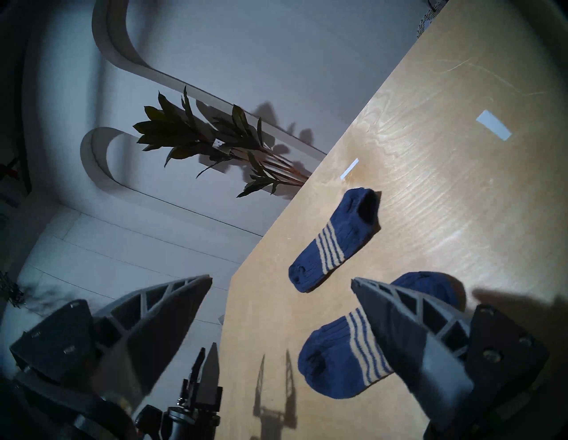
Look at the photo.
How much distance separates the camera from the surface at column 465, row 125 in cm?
Looks like 19 cm.

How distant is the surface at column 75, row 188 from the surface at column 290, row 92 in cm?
Estimated: 234 cm.

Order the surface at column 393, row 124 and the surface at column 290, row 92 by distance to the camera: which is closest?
Looks like the surface at column 393, row 124.

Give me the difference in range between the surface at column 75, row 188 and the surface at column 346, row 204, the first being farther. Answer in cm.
My estimate is 162 cm.

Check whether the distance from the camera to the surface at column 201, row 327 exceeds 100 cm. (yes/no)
Yes

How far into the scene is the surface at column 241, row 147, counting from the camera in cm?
155 cm, roughly.

